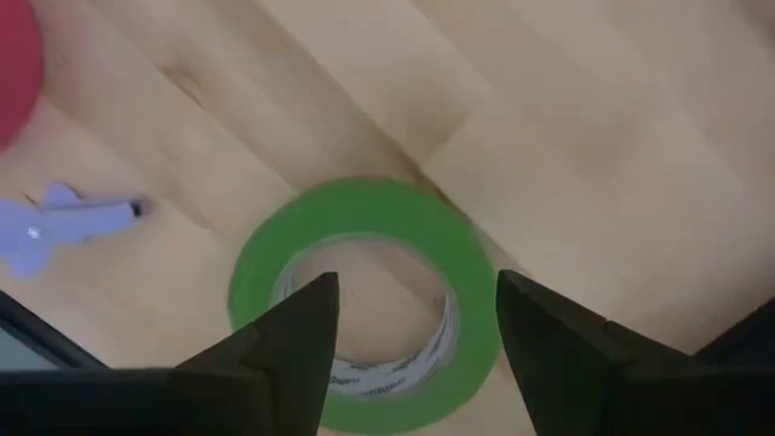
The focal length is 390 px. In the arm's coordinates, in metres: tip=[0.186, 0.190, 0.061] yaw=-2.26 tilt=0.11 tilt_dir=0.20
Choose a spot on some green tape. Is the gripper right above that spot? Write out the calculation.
Green tape: pixel (351, 207)
Going straight down, the gripper lands at: (421, 229)
Gap right in the picture ≈ -0.029 m
Gap up in the picture ≈ 0.008 m
Picture right, in the arm's axes = (cos(yaw), sin(yaw)) = (cos(-2.26), sin(-2.26)) = (-0.636, -0.772)
Picture up, in the arm's axes = (-sin(yaw), cos(yaw)) = (0.772, -0.636)
Move = gap right × picture right + gap up × picture up = -0.029 × (-0.636, -0.772) + 0.008 × (0.772, -0.636) = (0.025, 0.017) m
New position = tip + move = (0.186, 0.190) + (0.025, 0.017) = (0.211, 0.207) m
Distance to move = √(0.025² + 0.017²) = 0.030 m
Lined up (within 0.02 m)? 0.030 ≥ 0.02, so no
